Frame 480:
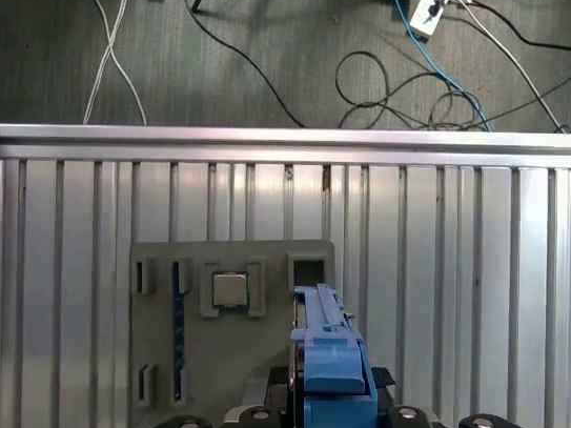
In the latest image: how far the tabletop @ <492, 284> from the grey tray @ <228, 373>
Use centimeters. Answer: 29.0
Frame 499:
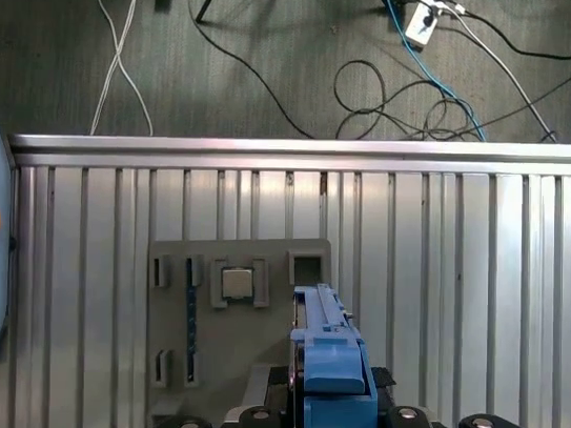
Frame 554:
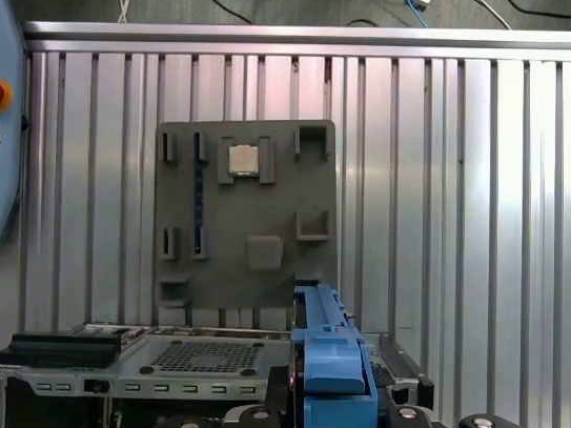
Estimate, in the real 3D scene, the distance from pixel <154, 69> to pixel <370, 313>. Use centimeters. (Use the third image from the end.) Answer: 114.0
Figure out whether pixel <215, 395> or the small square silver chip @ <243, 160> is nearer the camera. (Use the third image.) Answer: pixel <215, 395>
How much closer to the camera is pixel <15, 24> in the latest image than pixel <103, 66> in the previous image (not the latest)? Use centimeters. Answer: 87.6
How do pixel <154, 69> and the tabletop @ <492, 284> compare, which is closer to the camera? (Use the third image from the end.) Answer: tabletop @ <492, 284>
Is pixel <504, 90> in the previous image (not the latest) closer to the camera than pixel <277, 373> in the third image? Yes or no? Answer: no
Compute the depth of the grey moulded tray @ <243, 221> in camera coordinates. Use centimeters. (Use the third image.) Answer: 48.6
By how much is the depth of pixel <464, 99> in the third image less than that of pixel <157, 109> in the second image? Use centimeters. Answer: 85.5
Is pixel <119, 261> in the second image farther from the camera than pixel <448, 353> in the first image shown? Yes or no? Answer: yes
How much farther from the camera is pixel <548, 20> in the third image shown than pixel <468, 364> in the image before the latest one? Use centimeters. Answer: 87.3
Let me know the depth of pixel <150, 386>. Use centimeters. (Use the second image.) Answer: 48.1
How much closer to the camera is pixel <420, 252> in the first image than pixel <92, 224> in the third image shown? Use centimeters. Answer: 6.9
